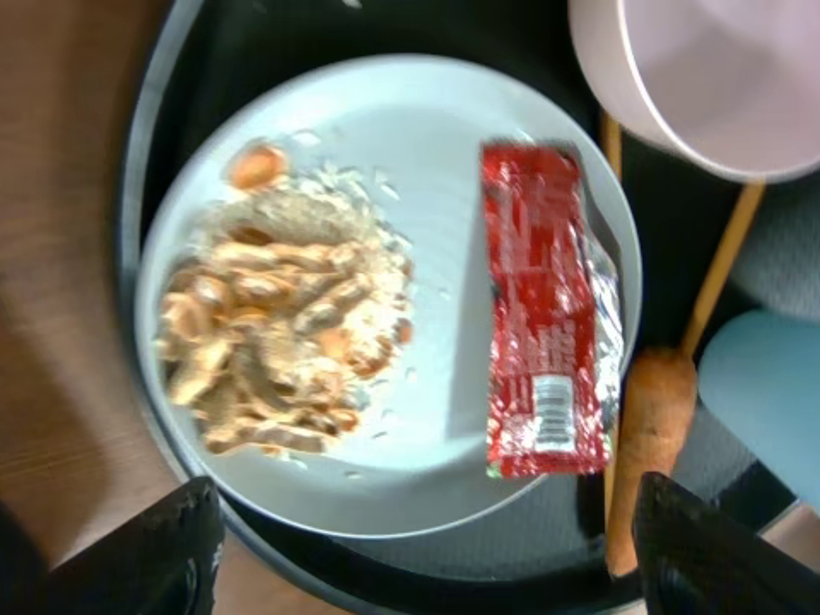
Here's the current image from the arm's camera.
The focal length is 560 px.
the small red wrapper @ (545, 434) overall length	14 cm
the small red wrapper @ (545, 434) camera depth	23 cm
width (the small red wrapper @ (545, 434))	4 cm
